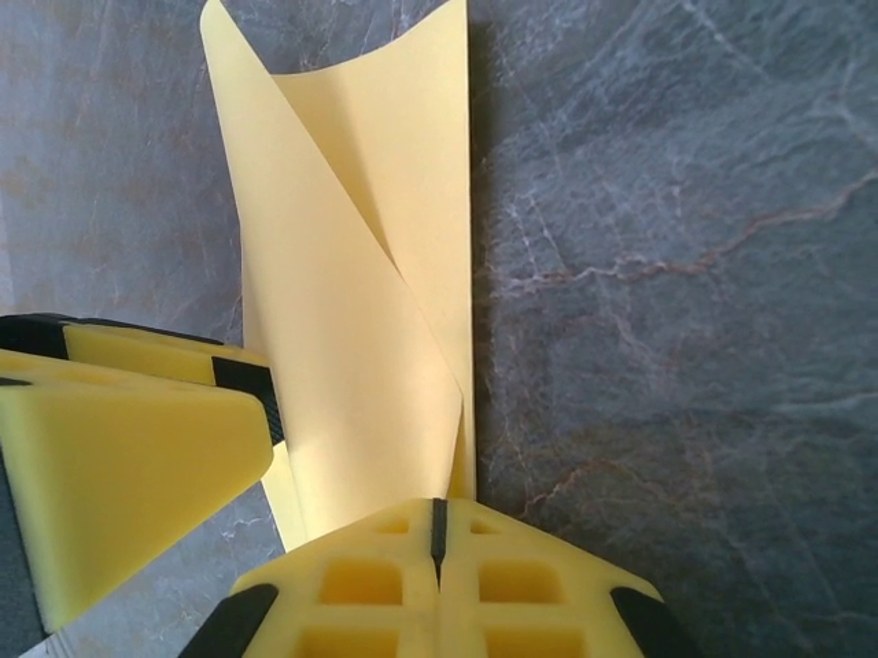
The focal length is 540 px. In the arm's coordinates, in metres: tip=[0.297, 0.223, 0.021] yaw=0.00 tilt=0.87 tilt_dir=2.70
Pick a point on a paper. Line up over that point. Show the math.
Paper: pixel (349, 154)
Where the gripper would land: (470, 515)
Error right in the image: about -0.030 m
Error up in the image: about 0.067 m
Image right, in the arm's axes = (cos(yaw), sin(yaw)) = (cos(0.00), sin(0.00)) = (1.000, 0.000)
Image up, in the arm's axes = (-sin(yaw), cos(yaw)) = (0.000, 1.000)
Move = error right * image right + error up * image up = -0.030 * (1.000, 0.000) + 0.067 * (0.000, 1.000) = (-0.030, 0.067) m
Target = tip + move = (0.297, 0.223) + (-0.030, 0.067) = (0.267, 0.290) m
Length of the move = sqrt((-0.030)^2 + 0.067^2) = 0.073 m
Lined up to begin with (within 0.02 m)? 0.073 >= 0.02, so no
